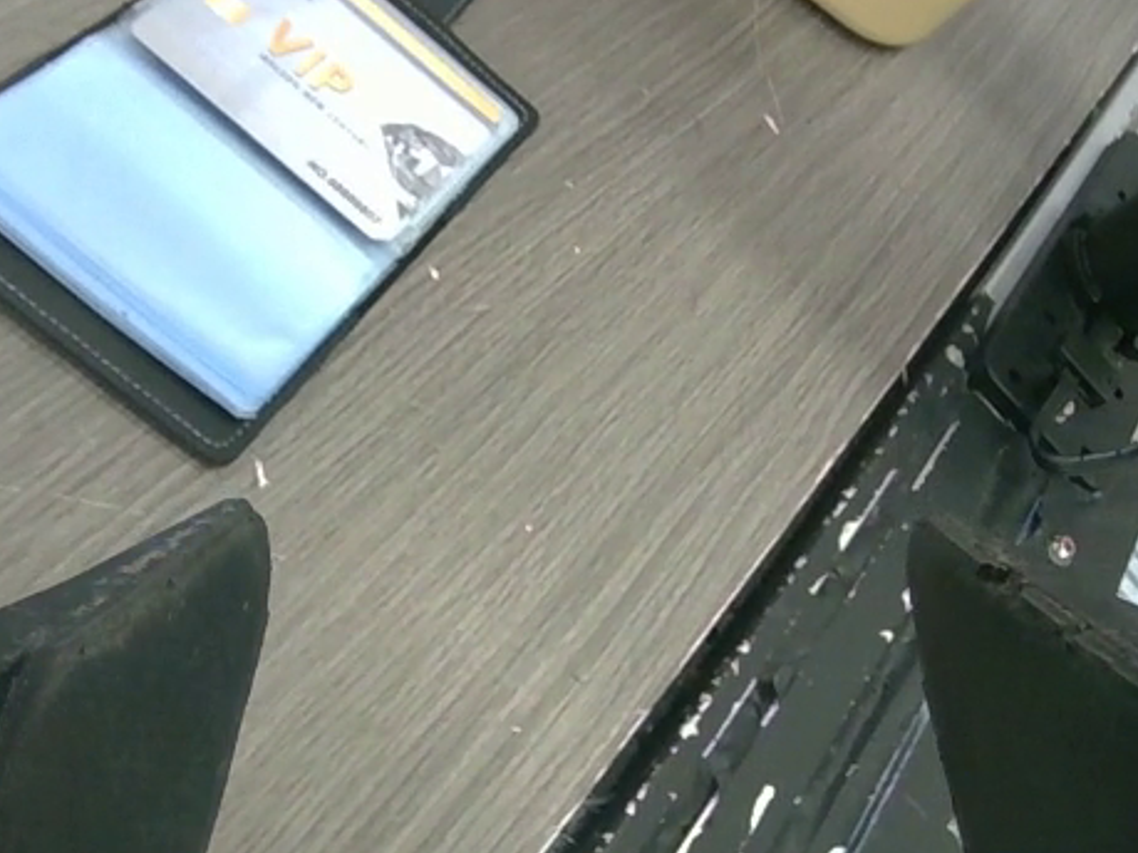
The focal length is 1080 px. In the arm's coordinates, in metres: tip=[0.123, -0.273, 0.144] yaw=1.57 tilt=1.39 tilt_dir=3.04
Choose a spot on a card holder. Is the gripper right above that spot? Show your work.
Card holder: pixel (202, 174)
Spot straight below the gripper: (340, 707)
Error right in the picture ≈ -0.055 m
Error up in the picture ≈ 0.126 m
Picture right, in the arm's axes = (cos(yaw), sin(yaw)) = (cos(1.57), sin(1.57)) = (0.001, 1.000)
Picture up, in the arm's axes = (-sin(yaw), cos(yaw)) = (-1.000, 0.001)
Move = error right * picture right + error up * picture up = -0.055 * (0.001, 1.000) + 0.126 * (-1.000, 0.001) = (-0.126, -0.055) m
Target = tip + move = (0.123, -0.273) + (-0.126, -0.055) = (-0.003, -0.328) m
Length of the move = sqrt((-0.126)^2 + (-0.055)^2) = 0.137 m
Lined up (within 0.02 m)? 0.137 >= 0.02, so no
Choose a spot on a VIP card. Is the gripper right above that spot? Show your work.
VIP card: pixel (318, 73)
Spot straight below the gripper: (340, 707)
Error right in the picture ≈ -0.031 m
Error up in the picture ≈ 0.167 m
Picture right, in the arm's axes = (cos(yaw), sin(yaw)) = (cos(1.57), sin(1.57)) = (0.001, 1.000)
Picture up, in the arm's axes = (-sin(yaw), cos(yaw)) = (-1.000, 0.001)
Move = error right * picture right + error up * picture up = -0.031 * (0.001, 1.000) + 0.167 * (-1.000, 0.001) = (-0.167, -0.031) m
Target = tip + move = (0.123, -0.273) + (-0.167, -0.031) = (-0.044, -0.304) m
Length of the move = sqrt((-0.167)^2 + (-0.031)^2) = 0.170 m
Lined up (within 0.02 m)? 0.170 >= 0.02, so no
